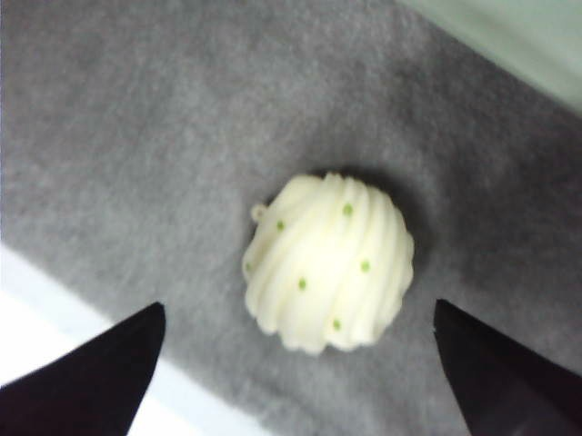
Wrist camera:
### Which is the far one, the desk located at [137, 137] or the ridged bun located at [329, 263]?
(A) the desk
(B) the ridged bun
(A) the desk

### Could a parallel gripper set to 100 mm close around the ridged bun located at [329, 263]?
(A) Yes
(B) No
(A) Yes

